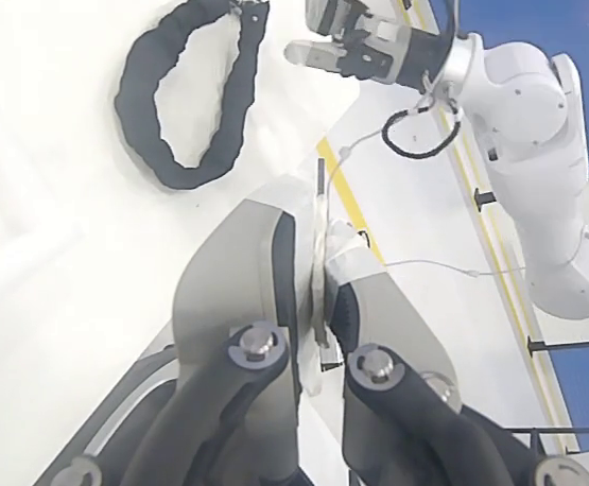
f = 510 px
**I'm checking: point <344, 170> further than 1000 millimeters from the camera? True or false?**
True.

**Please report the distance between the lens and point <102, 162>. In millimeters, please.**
392 millimeters or so.

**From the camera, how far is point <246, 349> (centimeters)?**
I'd estimate 8.8 centimeters.

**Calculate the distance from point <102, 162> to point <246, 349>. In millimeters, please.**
About 343 millimeters, straight-line.

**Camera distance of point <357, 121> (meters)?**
About 2.224 meters.

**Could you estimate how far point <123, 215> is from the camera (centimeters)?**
It's roughly 40.2 centimeters from the lens.

